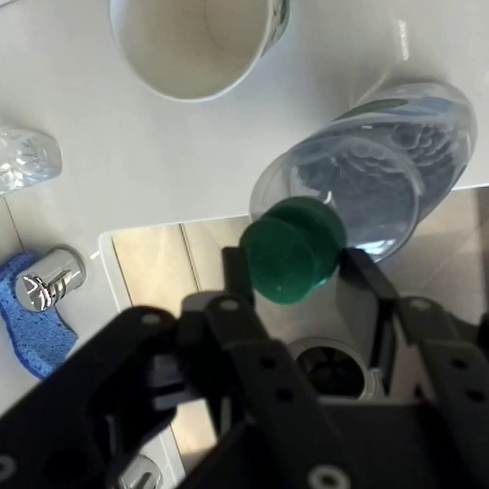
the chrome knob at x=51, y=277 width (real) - 0.04 meters
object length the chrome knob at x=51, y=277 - 0.07 meters
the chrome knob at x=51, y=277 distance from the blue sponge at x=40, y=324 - 0.06 meters
